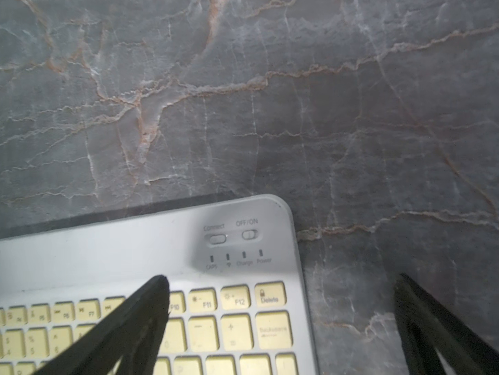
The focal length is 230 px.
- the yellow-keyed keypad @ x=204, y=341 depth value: 0.11 meters.
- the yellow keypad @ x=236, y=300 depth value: 0.11 meters.
